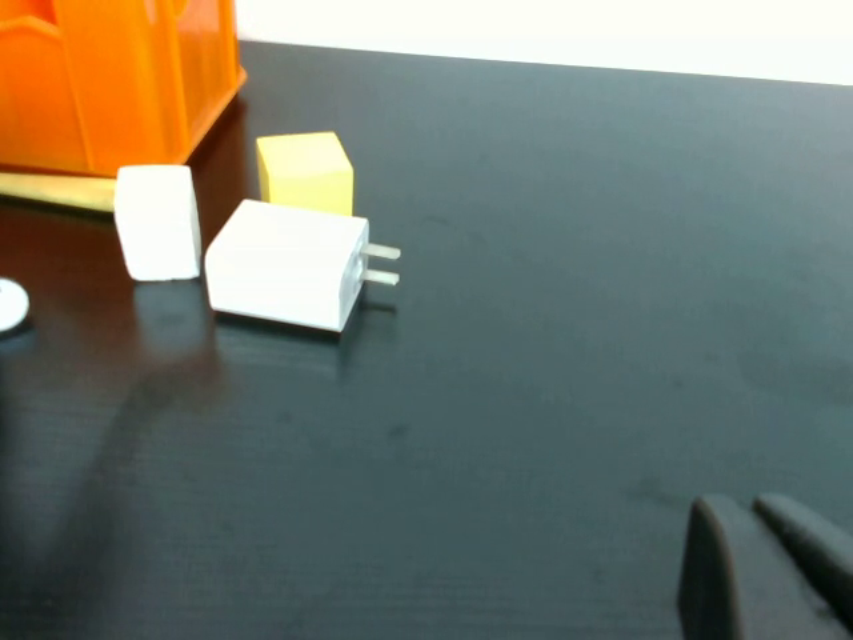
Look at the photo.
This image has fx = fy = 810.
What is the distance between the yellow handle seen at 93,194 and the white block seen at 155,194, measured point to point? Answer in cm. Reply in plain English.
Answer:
The distance from the yellow handle seen at 93,194 to the white block seen at 155,194 is 7.2 cm.
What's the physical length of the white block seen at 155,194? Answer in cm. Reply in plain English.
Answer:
The overall length of the white block seen at 155,194 works out to 5.0 cm.
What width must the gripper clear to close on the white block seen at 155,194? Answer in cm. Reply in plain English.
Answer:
To grasp the white block seen at 155,194, the gripper must open about 3.3 cm.
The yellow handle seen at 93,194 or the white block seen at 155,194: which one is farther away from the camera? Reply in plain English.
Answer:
Between the yellow handle seen at 93,194 and the white block seen at 155,194, the object deeper in the scene is the yellow handle.
